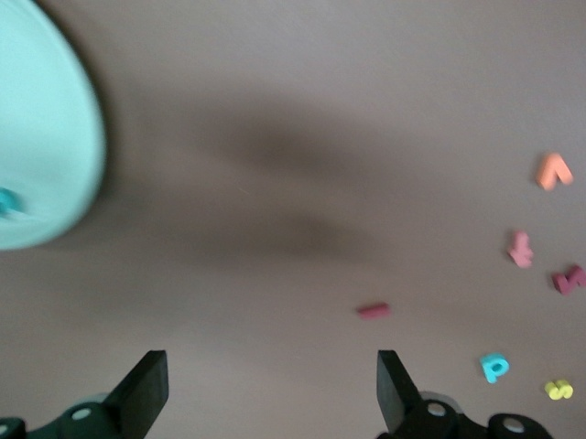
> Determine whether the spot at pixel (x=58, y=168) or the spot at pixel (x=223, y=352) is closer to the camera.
spot at pixel (x=58, y=168)
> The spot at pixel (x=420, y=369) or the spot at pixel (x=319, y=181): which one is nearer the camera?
spot at pixel (x=319, y=181)
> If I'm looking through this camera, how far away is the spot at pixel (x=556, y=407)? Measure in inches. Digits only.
15.7
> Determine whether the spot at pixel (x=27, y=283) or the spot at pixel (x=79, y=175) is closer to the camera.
spot at pixel (x=79, y=175)
